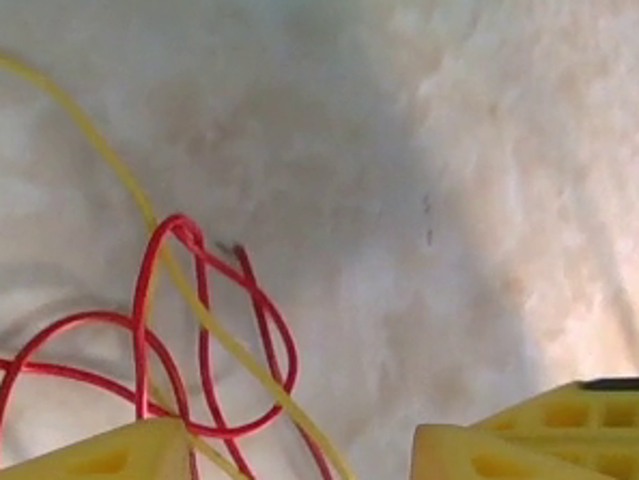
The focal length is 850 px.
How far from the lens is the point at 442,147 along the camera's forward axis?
1.236 feet

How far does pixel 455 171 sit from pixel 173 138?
0.513 ft

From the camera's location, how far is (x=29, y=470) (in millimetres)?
80

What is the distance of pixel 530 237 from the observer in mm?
427

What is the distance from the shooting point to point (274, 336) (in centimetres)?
29.7

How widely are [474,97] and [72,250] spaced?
0.737ft

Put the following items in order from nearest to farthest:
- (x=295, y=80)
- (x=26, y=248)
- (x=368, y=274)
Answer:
(x=26, y=248) < (x=295, y=80) < (x=368, y=274)

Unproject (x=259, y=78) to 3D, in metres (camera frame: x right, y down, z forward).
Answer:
(-0.021, -0.058, 0.298)

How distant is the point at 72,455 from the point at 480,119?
342mm

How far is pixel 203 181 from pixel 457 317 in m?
0.15

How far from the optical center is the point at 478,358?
387 millimetres

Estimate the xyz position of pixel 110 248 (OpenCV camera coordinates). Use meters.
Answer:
(-0.062, 0.002, 0.251)

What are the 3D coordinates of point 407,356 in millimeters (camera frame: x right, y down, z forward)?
(35, 46, 350)

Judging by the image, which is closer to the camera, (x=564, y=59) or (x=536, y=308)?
(x=536, y=308)

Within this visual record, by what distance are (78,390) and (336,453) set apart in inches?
3.99

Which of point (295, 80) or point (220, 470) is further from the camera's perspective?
point (295, 80)

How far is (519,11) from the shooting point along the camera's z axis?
43.6 cm

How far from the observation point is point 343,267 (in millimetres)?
324

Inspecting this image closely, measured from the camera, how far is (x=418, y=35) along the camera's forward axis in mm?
370

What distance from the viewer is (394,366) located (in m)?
0.34

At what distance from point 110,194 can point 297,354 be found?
92mm

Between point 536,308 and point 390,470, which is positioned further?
point 536,308

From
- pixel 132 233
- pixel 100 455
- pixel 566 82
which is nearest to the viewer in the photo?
pixel 100 455
